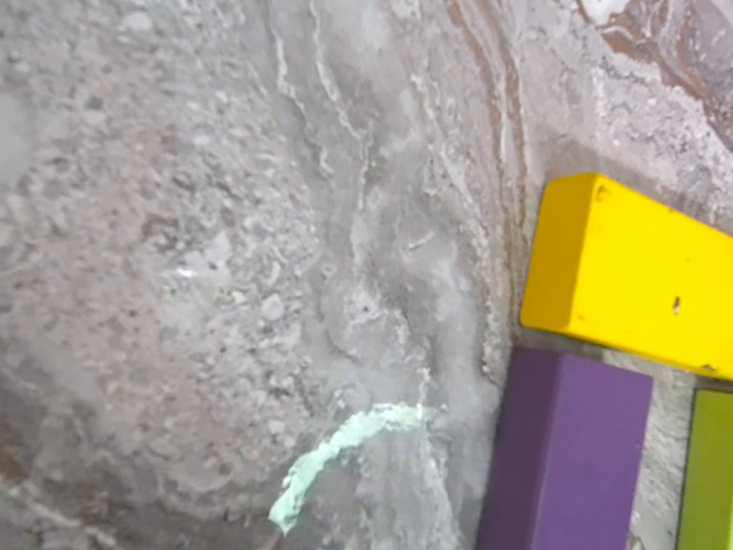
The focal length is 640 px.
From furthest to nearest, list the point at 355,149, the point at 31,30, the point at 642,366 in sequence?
the point at 642,366 → the point at 355,149 → the point at 31,30

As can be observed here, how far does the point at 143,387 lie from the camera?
0.332 feet

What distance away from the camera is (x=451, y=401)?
128 millimetres

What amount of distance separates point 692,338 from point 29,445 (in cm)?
12.9

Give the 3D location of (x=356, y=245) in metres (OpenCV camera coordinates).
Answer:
(-0.001, -0.004, 0.118)

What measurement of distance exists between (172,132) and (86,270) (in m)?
0.024

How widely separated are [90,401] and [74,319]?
0.012m

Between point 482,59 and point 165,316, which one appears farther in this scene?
point 482,59

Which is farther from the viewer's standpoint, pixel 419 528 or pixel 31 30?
pixel 419 528

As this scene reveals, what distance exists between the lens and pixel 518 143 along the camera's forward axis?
13.6 centimetres

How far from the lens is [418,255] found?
0.124 meters

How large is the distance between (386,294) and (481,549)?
2.11 inches

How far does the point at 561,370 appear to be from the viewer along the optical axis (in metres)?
0.121

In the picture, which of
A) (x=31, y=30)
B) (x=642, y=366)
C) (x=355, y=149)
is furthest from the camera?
(x=642, y=366)

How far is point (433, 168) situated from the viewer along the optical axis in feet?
0.413

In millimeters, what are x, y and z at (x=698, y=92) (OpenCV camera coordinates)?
(84, -42, 162)

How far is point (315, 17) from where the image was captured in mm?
115

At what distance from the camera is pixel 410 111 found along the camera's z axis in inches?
4.87

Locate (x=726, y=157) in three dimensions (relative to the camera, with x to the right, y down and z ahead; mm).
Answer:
(95, -28, 167)

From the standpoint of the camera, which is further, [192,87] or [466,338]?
[466,338]

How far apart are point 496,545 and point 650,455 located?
54 mm

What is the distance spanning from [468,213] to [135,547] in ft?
0.269

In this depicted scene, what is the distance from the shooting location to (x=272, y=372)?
0.111 meters
